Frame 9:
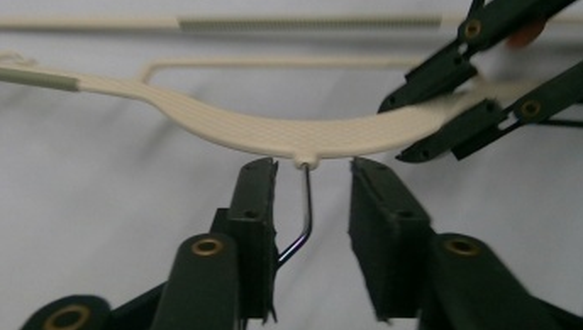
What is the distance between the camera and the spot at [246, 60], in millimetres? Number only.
213
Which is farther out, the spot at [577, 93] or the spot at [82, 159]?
spot at [82, 159]
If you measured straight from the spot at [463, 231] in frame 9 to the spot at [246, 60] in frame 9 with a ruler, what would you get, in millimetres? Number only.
146
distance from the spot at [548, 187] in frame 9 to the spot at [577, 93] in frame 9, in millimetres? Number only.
85
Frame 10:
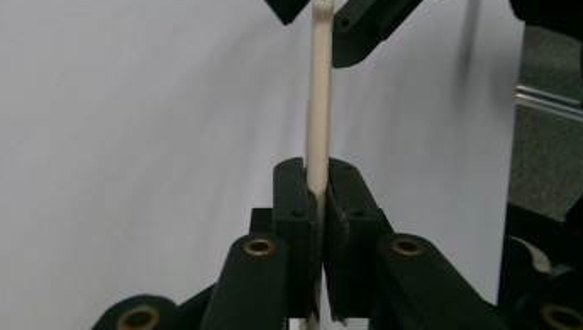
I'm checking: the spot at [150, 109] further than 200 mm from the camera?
yes
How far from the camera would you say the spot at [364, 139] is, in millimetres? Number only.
261
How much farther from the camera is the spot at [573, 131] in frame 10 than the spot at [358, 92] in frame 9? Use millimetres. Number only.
944
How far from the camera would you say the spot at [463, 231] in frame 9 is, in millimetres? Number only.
176
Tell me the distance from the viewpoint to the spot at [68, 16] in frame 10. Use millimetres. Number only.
328
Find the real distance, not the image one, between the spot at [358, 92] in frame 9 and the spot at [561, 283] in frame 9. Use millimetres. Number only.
131
